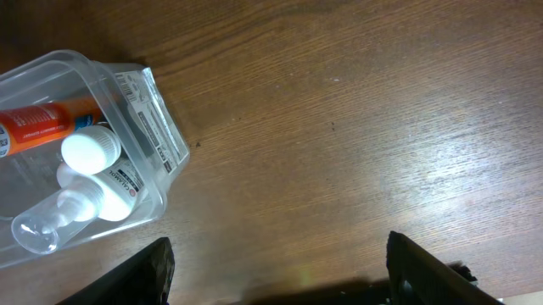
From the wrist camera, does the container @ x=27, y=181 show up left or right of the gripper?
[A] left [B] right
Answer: [A]
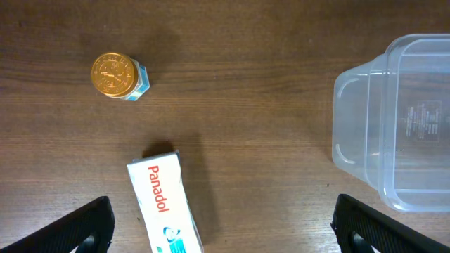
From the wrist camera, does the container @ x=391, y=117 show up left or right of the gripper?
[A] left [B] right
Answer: [B]
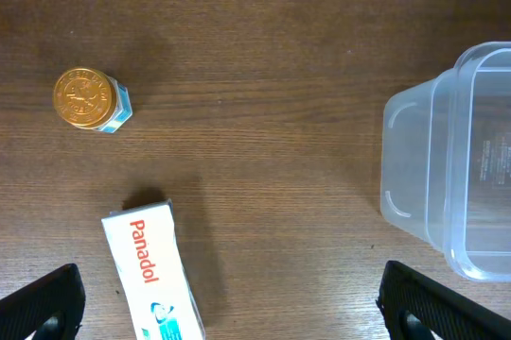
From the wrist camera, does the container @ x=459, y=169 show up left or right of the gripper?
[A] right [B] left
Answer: [A]
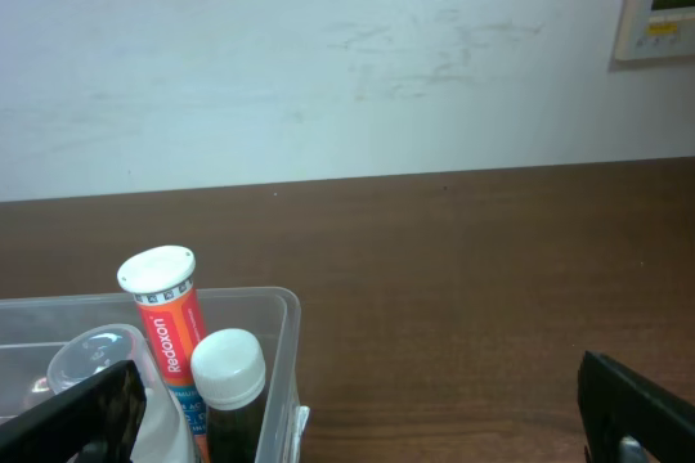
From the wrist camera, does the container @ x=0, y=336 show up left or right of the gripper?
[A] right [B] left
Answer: [B]
